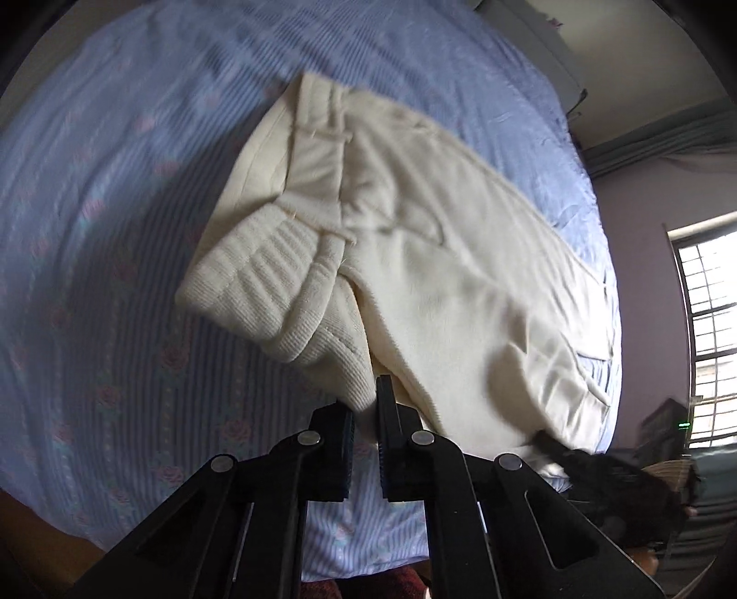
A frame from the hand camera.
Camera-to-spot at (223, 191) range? 179 mm
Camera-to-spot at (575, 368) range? 398 mm
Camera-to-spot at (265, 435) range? 187 mm
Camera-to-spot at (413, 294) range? 233 mm
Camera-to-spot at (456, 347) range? 253 mm
